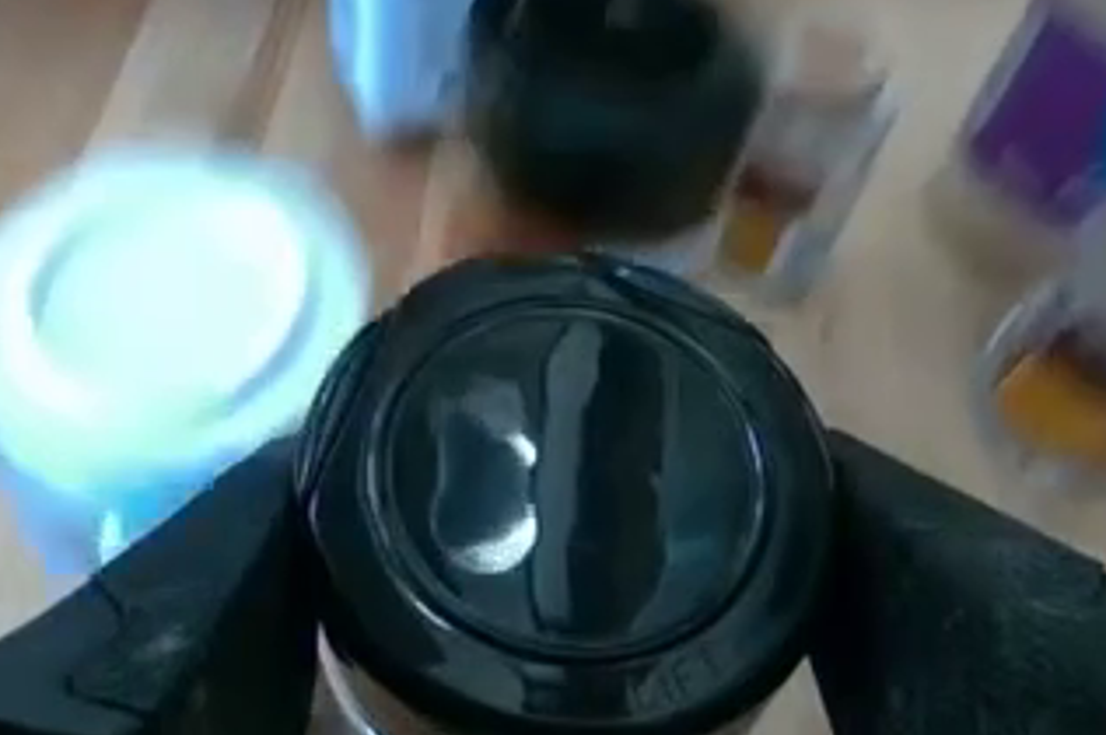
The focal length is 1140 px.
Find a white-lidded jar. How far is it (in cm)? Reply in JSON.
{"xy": [162, 309], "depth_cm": 12.4}
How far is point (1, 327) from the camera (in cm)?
12.2
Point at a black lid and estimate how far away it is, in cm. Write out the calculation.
Position in the image: (565, 477)
Edge pixels: (303, 441), (819, 570)
Apparent span = √((819 - 303)² + (570 - 441)²) = 532 px
Real span ≈ 4.3 cm
Distance = focal length × real span / apparent span = 1140 × 4.3 / 532 = 9.2 cm
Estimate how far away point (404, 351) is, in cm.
9.9
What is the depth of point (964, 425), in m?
0.250
